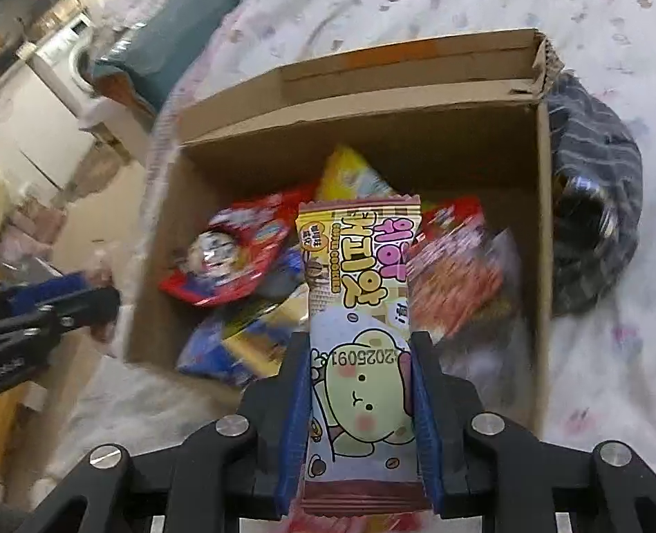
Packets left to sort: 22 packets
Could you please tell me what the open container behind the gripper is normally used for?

It is normally used for storing or carrying items.

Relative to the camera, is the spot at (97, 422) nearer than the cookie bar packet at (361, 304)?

nope

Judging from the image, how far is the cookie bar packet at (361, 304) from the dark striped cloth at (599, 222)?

19.3cm

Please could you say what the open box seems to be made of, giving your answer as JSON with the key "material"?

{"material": "cardboard"}

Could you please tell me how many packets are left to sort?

22 packets

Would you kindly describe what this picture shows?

A black and blue gripper holds a wrapped snack bar with Korean lettering and a cartoon character over an open cardboard box of colorful packets, set on a patterned pale cloth.

